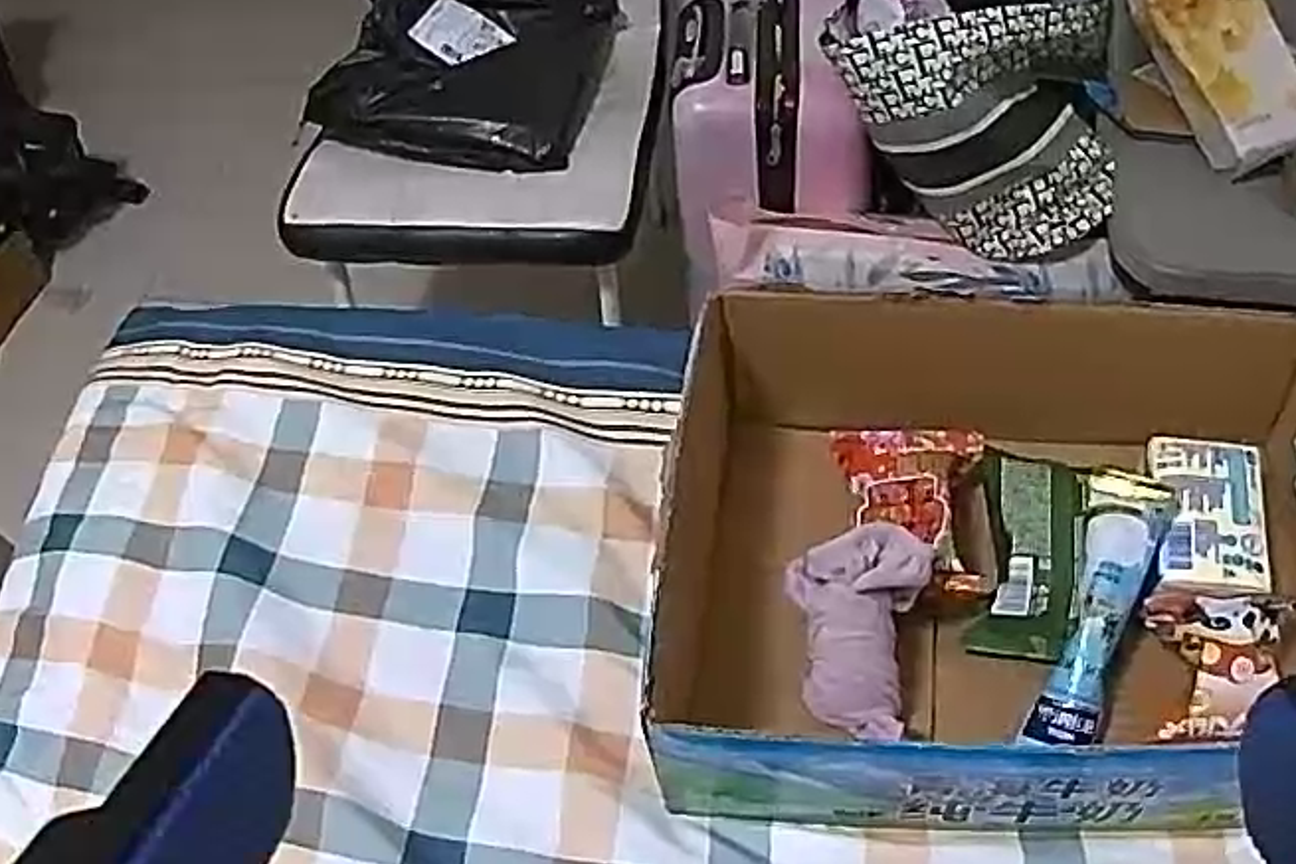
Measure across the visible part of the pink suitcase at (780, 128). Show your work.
True size ≈ 20.9 cm
Endpoints: (673, 148), (854, 115)
Size in the image = √((854 - 673)² + (148 - 115)²) = 184 px
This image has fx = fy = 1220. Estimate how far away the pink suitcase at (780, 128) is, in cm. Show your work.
Depth = focal length · true size / size in the image = 1220 · 20.9 / 184 = 138.6 cm
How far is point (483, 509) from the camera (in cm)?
65.7
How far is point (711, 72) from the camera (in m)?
1.389
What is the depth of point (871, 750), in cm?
44.9
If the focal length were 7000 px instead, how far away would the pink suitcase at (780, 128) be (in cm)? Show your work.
Depth = focal length · true size / size in the image = 7000 · 20.9 / 184 = 795.1 cm
